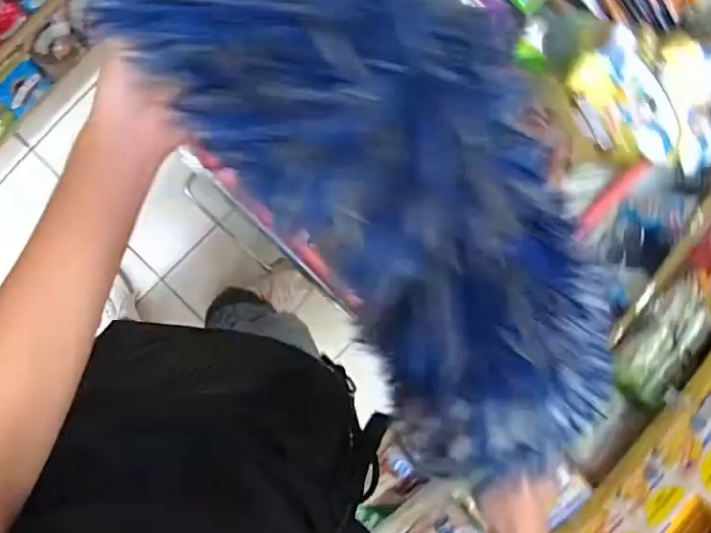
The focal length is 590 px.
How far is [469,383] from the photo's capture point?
28.3 centimetres

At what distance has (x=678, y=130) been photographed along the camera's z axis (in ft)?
1.640

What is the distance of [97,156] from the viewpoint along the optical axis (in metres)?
0.301

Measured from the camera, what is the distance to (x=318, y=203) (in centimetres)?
22.0

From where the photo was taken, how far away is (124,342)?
0.397m

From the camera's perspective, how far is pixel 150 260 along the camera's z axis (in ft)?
3.875
